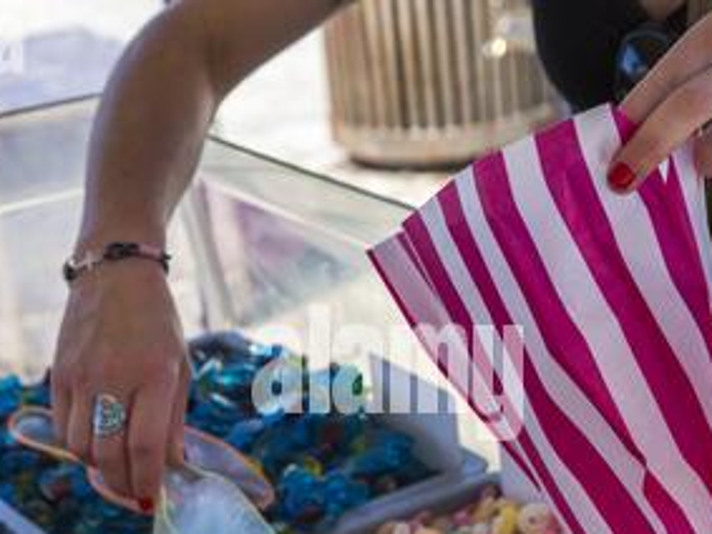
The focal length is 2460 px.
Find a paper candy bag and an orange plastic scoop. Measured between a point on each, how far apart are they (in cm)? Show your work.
Paper candy bag: pixel (602, 374), depth ≈ 110.9 cm
Orange plastic scoop: pixel (194, 454), depth ≈ 149.8 cm
Gap across the image ≈ 21.9 cm
Depth gap = 149.8 - 110.9 = 38.9 cm
Distance = √(gap across the image² + depth gap²) = √(21.9² + 38.9²) = 44.6 cm
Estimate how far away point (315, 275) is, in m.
1.713
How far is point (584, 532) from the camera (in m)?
1.174
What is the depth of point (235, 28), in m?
1.388
